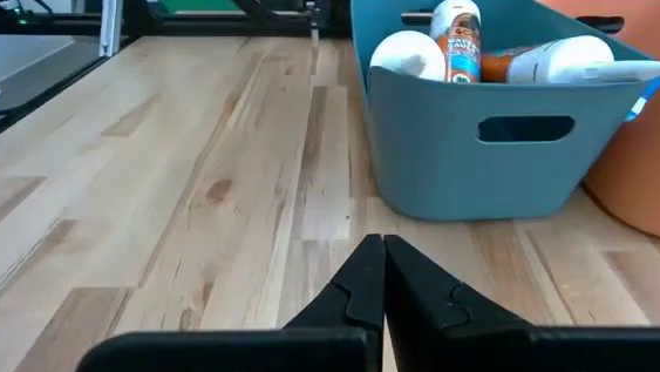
Depth to pixel (x=548, y=96), please.
Answer: Around 8.0 inches.
I'm trying to figure out if pixel (x=162, y=46) or pixel (x=450, y=241) is closer to the camera. Which?
Answer: Pixel (x=450, y=241), it seems.
Between pixel (x=483, y=305) and pixel (x=136, y=275), which is further from where the shot was taken?
Answer: That would be pixel (x=136, y=275).
